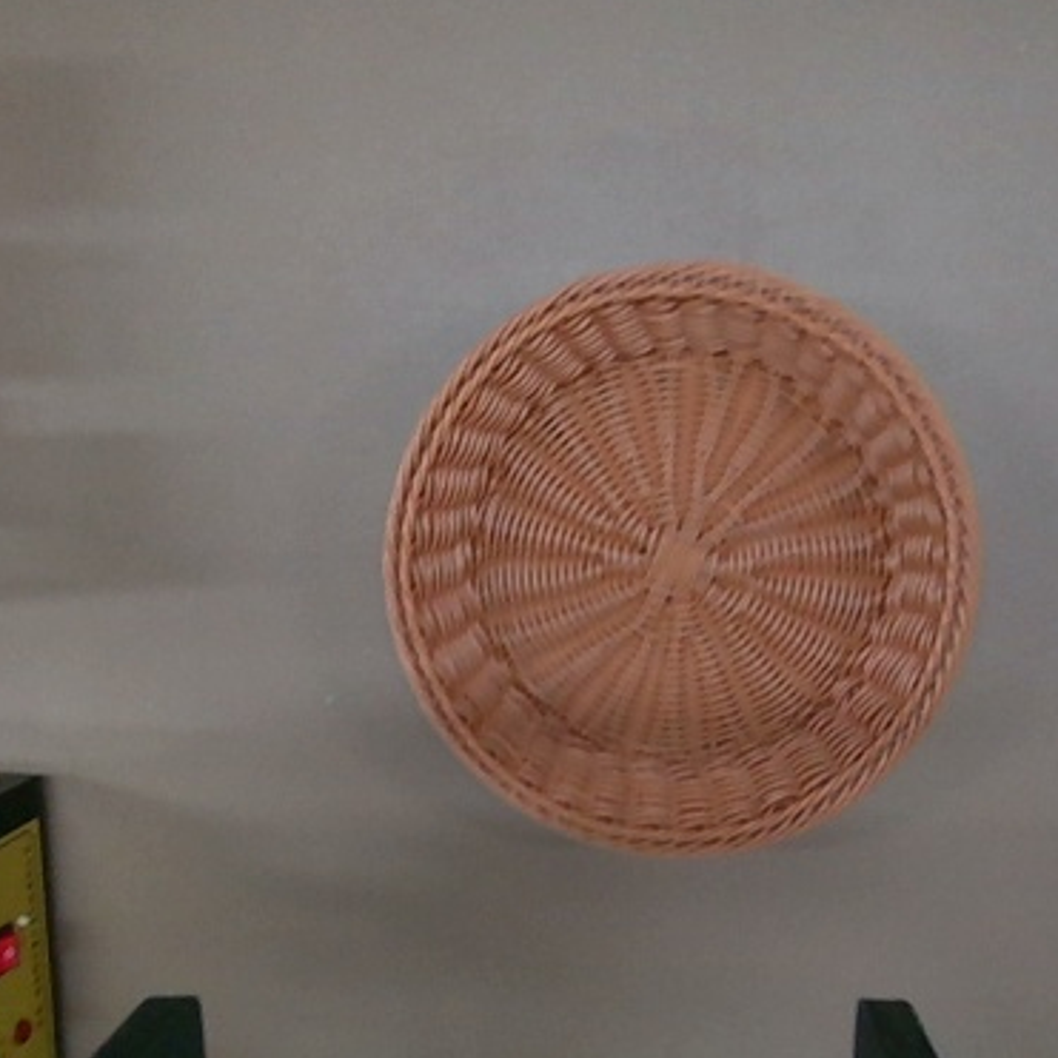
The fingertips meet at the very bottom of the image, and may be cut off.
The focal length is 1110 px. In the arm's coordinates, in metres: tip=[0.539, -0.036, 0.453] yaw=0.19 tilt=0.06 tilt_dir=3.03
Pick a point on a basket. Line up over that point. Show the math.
Basket: pixel (680, 560)
Spot straight below the gripper: (642, 638)
Gap right in the picture ~ 0.020 m
Gap up in the picture ~ 0.042 m
Picture right, in the arm's axes = (cos(yaw), sin(yaw)) = (cos(0.19), sin(0.19)) = (0.982, 0.189)
Picture up, in the arm's axes = (-sin(yaw), cos(yaw)) = (-0.189, 0.982)
Move = gap right * picture right + gap up * picture up = 0.020 * (0.982, 0.189) + 0.042 * (-0.189, 0.982) = (0.012, 0.045) m
Goal = tip + move = (0.539, -0.036) + (0.012, 0.045) = (0.551, 0.009) m
Distance to move = sqrt(0.012**2 + 0.045**2) = 0.047 m
Lined up before the move (within 0.02 m)? 0.047 >= 0.02, so no
